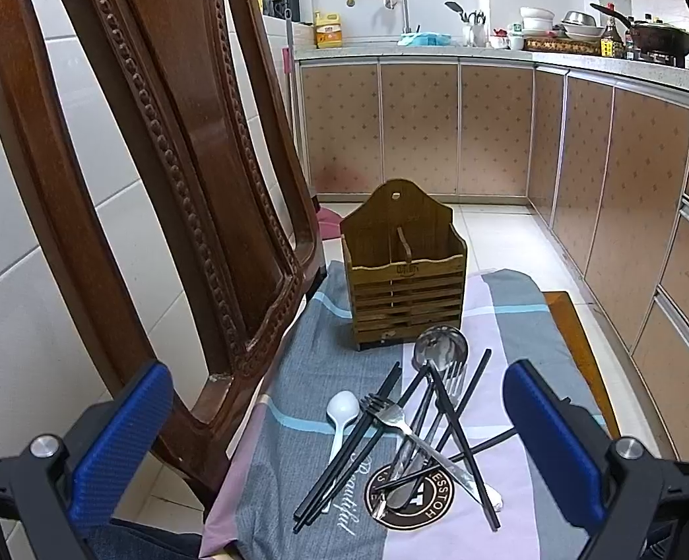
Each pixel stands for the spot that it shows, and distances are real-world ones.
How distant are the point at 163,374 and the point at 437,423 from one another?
0.36m

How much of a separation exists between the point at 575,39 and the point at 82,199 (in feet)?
6.48

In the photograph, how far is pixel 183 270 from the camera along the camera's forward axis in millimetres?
333

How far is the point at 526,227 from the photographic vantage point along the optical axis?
68.95 inches

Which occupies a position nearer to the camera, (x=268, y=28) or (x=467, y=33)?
(x=268, y=28)

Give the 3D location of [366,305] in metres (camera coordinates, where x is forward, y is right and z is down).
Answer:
(0.485, 0.026, 0.030)

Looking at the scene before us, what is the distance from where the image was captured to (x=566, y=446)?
2.86 inches

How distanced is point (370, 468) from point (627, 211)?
1.02 meters

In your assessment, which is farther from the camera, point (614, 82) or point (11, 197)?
point (614, 82)

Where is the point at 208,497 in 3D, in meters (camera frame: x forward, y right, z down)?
(0.310, -0.119, 0.196)

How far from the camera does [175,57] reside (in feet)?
0.98

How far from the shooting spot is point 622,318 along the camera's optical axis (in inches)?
38.19

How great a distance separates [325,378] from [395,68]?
1655 millimetres

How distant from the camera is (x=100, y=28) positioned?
21.2 centimetres

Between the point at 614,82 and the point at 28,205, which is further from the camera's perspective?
the point at 614,82

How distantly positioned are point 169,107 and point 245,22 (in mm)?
235

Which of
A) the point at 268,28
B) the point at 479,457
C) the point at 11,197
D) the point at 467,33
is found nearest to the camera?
the point at 479,457

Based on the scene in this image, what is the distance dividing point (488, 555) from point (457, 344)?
0.833 feet

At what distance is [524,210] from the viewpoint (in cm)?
191.6

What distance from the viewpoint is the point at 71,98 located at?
1.761 feet

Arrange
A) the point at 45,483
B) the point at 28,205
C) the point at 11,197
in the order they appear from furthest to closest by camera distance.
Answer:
the point at 11,197 > the point at 28,205 > the point at 45,483

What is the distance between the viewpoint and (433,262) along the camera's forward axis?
0.46 meters

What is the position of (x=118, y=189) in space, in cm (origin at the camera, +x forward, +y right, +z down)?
(67.8, -43.3, -16.6)
